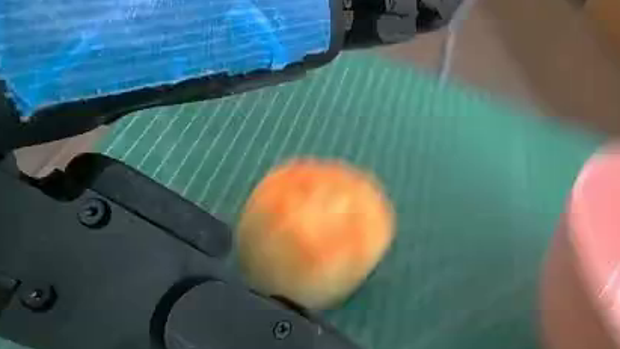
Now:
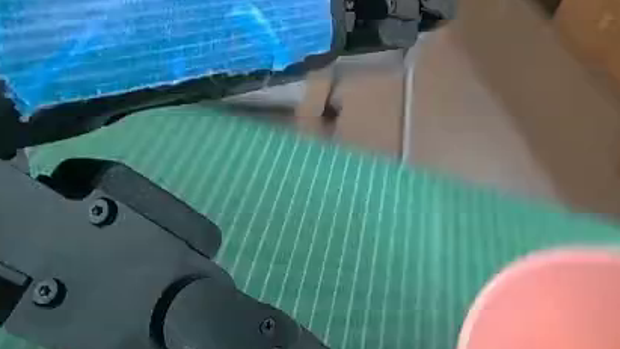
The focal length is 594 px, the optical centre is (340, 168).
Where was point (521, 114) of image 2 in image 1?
[547, 93]
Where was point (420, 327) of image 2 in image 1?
[507, 225]
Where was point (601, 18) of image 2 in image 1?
out of view
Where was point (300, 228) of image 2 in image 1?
[405, 140]
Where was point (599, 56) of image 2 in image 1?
out of view
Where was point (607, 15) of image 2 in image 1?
out of view
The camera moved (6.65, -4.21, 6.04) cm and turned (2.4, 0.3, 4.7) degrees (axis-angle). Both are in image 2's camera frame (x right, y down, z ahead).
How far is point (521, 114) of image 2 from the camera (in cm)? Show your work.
In image 1: (547, 93)
Lens distortion: small
With the camera's turn undone = (547, 93) rotated by (-2.4, -0.3, -4.7) degrees = (537, 102)
Parallax in x = 537 - 521 = 16 px
Pixels from centre = 537 - 340 = 197 px
Depth = (focal length × move right - pixels from centre × move ahead) / parallax = (594 × 6.65 - 197 × 6.04) / 16 = (3950.1 - 1189.88) / 16 = 2760.22 / 16 = 172.5 cm
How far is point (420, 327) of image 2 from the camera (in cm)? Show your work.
In image 1: (507, 225)
Lens distortion: small
With the camera's turn undone = (507, 225) rotated by (-2.4, -0.3, -4.7) degrees = (510, 236)
Parallax in y = 236 - 327 = -91 px
Pixels from centre = 236 - 168 = 68 px
Depth = (focal length × move down - pixels from centre × move ahead) / parallax = (594 × (-4.21) - 68 × 6.04) / (-91) = (-2500.74 - 410.72) / (-91) = -2911.46 / (-91) = 32.0 cm
